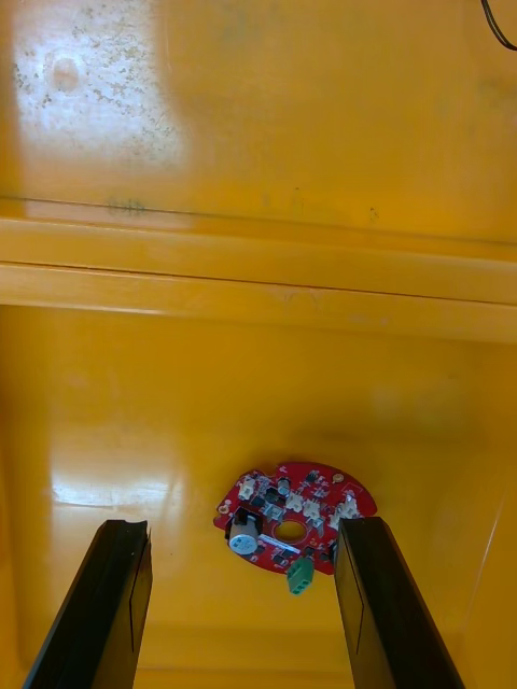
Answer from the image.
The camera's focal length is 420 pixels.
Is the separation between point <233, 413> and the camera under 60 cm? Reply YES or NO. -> YES
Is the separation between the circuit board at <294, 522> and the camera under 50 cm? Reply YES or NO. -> YES
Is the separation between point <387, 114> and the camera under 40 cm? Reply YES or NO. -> YES
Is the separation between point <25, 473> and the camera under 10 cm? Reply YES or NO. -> NO
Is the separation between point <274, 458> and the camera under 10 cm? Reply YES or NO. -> NO
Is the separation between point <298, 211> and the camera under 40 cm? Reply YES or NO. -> YES
